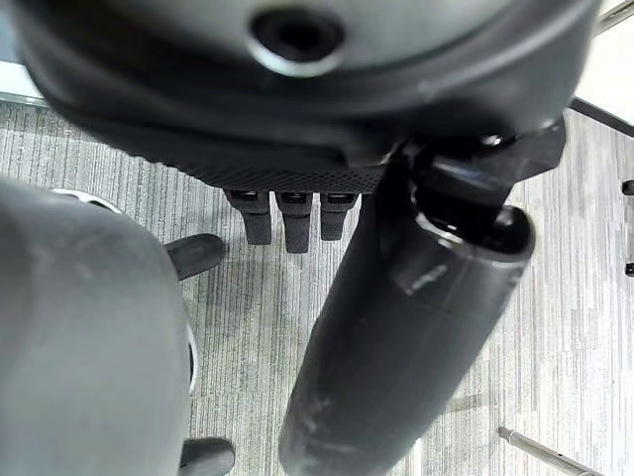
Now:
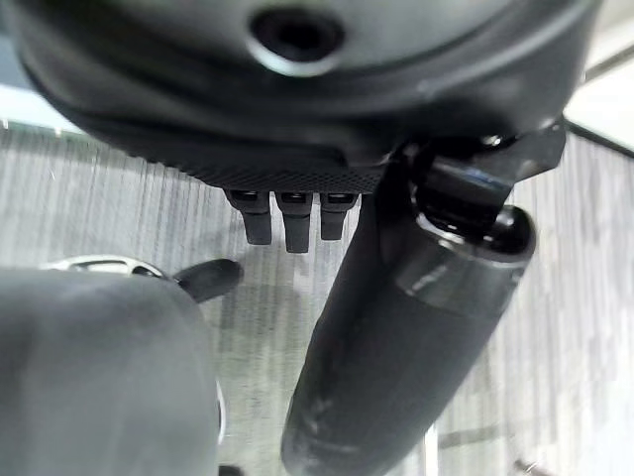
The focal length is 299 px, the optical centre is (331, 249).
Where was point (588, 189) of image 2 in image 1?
[576, 163]
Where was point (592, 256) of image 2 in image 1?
[578, 230]
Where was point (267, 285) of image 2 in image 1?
[255, 260]
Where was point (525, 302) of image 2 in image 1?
hidden
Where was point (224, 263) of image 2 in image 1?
[208, 238]
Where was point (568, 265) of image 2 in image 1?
[553, 239]
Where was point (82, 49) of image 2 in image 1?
on the gripper
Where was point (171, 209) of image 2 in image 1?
[150, 183]
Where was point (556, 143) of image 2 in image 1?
on the gripper
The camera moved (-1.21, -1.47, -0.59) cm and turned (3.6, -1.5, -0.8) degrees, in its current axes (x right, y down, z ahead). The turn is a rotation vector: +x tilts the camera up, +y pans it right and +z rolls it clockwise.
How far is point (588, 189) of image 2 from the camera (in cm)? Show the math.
Same point in image 1: (576, 163)
Lens distortion: small
Corrected for the turn = (576, 163) rotated by (-3.6, 1.5, 0.8) degrees = (586, 185)
Parallax in y = 185 - 189 = -4 px, too small to triangulate
Estimated depth ≈ 106.6 cm
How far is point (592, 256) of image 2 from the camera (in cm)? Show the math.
Same point in image 1: (578, 230)
Lens distortion: small
Corrected for the turn = (578, 230) rotated by (-3.6, 1.5, 0.8) degrees = (591, 252)
Parallax in y = 252 - 256 = -4 px, too small to triangulate
Estimated depth ≈ 103.9 cm
